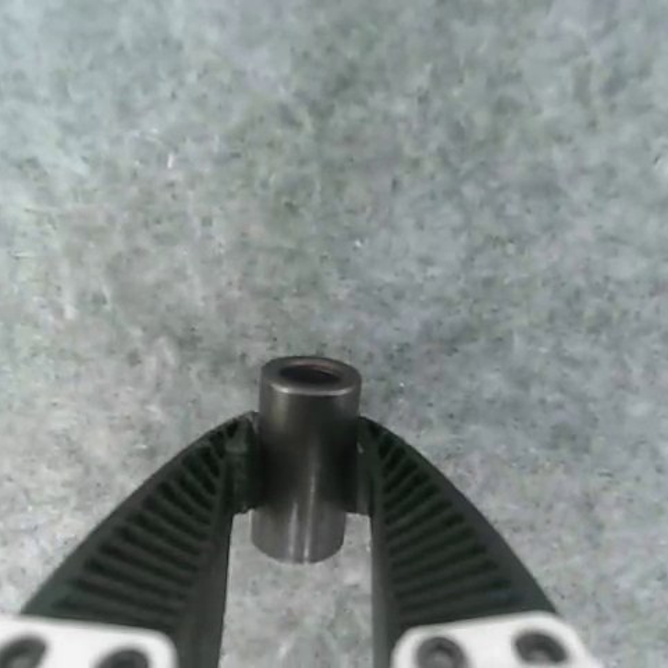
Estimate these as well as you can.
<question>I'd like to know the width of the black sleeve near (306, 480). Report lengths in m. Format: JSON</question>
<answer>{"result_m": 0.018}</answer>
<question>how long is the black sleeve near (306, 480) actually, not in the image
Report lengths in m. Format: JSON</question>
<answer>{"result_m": 0.038}</answer>
